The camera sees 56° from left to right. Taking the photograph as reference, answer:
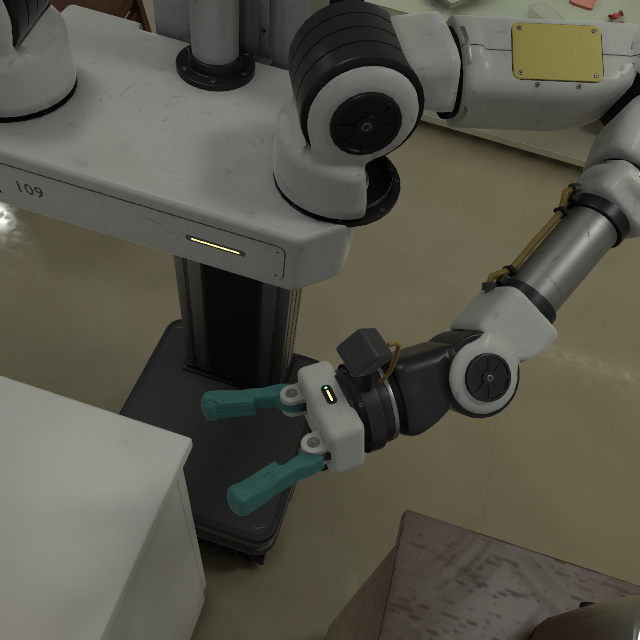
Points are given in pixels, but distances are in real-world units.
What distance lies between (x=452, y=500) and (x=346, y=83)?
4.196 ft

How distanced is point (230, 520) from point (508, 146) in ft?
6.050

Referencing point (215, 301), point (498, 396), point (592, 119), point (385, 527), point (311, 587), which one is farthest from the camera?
point (385, 527)

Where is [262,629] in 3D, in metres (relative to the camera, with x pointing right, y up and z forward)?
(-0.125, -0.674, 1.310)

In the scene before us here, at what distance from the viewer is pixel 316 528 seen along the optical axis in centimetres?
144.6

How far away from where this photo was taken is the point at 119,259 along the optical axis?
1839mm

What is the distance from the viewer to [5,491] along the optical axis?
62.3cm

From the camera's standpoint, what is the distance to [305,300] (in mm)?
1830

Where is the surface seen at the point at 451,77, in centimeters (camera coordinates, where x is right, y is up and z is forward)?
(10.5, 19.4, 48.1)

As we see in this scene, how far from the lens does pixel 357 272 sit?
6.285 ft

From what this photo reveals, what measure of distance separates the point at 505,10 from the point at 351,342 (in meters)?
2.186

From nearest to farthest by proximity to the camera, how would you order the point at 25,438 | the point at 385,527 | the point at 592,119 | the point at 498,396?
the point at 498,396
the point at 592,119
the point at 25,438
the point at 385,527

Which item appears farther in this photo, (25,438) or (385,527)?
(385,527)

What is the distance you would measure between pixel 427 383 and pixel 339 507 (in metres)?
1.121

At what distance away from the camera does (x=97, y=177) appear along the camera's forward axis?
569mm

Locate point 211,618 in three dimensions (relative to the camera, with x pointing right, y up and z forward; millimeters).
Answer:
(-236, -651, 1311)

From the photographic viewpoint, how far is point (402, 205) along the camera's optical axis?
211.3 cm

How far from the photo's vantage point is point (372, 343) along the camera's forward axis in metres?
0.377

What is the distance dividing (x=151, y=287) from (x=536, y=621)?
1.444 metres

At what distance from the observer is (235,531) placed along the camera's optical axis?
118.3cm

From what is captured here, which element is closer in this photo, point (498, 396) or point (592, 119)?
point (498, 396)

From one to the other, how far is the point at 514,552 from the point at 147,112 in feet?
1.996

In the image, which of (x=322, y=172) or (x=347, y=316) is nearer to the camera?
(x=322, y=172)
